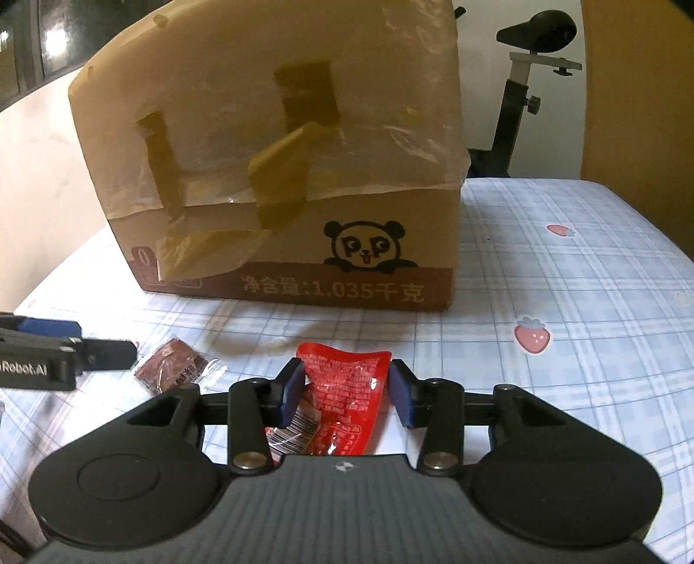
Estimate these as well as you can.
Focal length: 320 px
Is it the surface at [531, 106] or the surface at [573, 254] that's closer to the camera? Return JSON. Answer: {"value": "surface at [573, 254]"}
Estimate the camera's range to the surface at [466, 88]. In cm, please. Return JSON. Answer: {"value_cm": 96.1}
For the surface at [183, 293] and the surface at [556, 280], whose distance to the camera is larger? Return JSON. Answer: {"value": "surface at [183, 293]"}
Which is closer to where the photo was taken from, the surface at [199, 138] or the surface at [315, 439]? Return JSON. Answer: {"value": "surface at [315, 439]"}
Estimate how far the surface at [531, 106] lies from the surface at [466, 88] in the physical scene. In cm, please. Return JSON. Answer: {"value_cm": 40.2}
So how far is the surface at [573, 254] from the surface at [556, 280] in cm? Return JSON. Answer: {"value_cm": 5.0}
